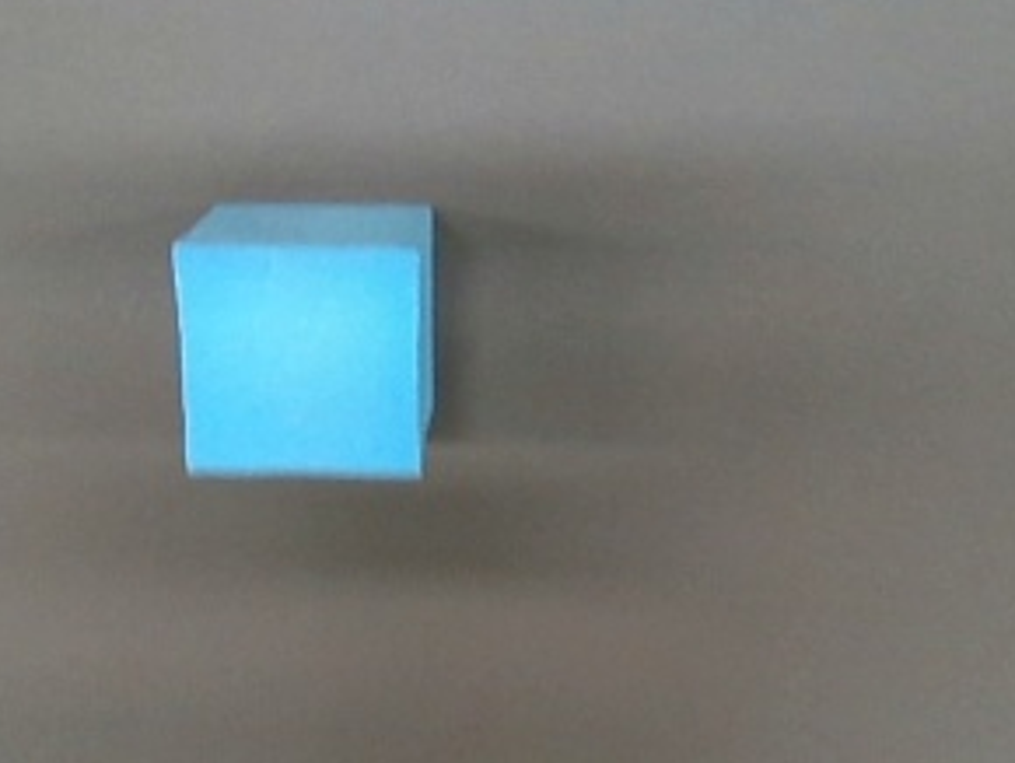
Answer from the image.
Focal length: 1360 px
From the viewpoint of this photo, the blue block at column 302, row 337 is 34.8 cm away.
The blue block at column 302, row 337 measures 6.5 cm across.
